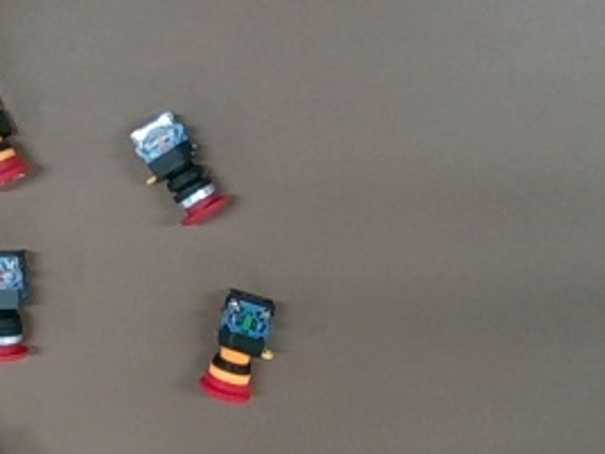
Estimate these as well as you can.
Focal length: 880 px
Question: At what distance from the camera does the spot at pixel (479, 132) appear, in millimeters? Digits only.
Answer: 645

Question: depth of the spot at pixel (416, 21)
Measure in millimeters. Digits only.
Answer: 628

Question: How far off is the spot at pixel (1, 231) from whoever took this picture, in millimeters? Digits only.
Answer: 616

